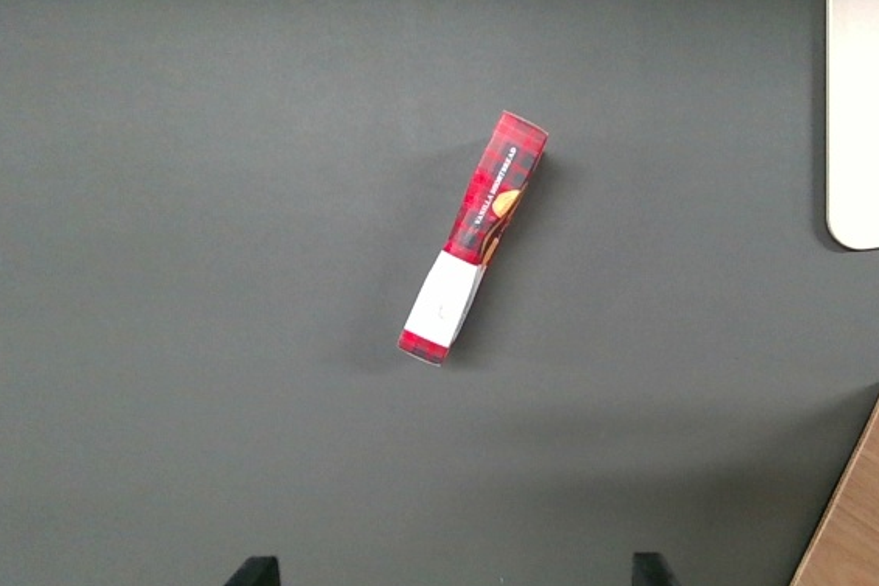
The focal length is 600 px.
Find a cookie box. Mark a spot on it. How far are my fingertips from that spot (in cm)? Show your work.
Where the fingertips would meet: at (451, 558), depth ~ 16.3 cm
Cookie box: at (475, 237), depth ~ 48.6 cm
Ahead = object depth - fingertip depth = 48.6 - 16.3 = 32.3 cm
Right of the fingertips ~ -0.5 cm
Down from the fingertips ~ -15.6 cm
Total distance = sqrt(ahead**2 + right**2 + down**2) = sqrt(32.3**2 + (-0.5)**2 + (-15.6)**2) = 35.9 cm
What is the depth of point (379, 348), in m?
0.604
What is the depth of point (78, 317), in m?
0.600
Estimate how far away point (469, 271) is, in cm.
49.5
